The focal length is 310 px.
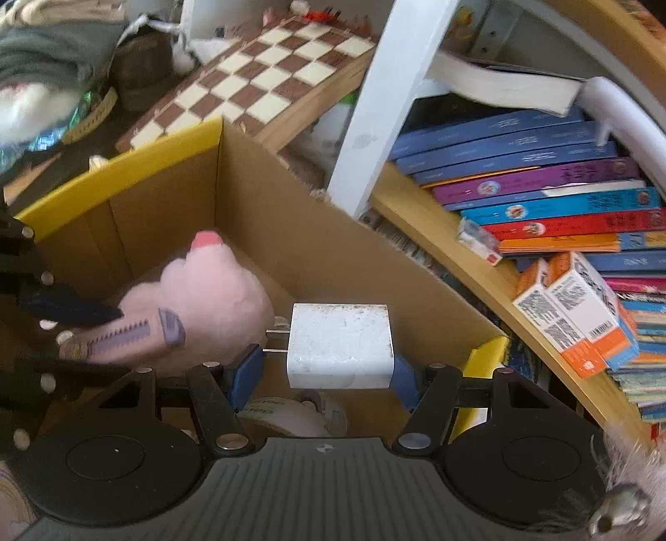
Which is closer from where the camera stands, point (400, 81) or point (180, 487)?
point (180, 487)

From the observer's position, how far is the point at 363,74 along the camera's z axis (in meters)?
0.29

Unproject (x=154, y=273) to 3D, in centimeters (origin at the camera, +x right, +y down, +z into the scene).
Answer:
(-14.6, -0.3, 24.1)

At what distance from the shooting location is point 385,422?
0.22 m

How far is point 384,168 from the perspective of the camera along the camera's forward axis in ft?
1.13

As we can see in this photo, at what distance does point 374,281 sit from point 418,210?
17.1cm

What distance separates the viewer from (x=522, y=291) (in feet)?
0.89

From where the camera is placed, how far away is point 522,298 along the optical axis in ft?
0.88

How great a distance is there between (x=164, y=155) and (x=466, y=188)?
292mm

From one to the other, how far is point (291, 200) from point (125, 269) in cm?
14.8

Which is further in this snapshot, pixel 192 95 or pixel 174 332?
pixel 192 95

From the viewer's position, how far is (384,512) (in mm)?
36

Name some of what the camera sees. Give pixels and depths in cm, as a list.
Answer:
- plush (208, 283): 16.8 cm
- charger (339, 345): 13.6 cm

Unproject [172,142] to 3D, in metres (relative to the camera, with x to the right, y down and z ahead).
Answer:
(-0.100, -0.089, 0.175)

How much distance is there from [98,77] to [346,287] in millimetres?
370

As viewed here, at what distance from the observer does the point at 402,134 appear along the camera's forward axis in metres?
0.32

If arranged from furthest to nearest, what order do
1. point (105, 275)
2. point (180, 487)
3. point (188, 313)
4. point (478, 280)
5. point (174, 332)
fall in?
point (478, 280) > point (105, 275) > point (188, 313) > point (174, 332) > point (180, 487)

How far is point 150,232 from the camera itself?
0.21 meters
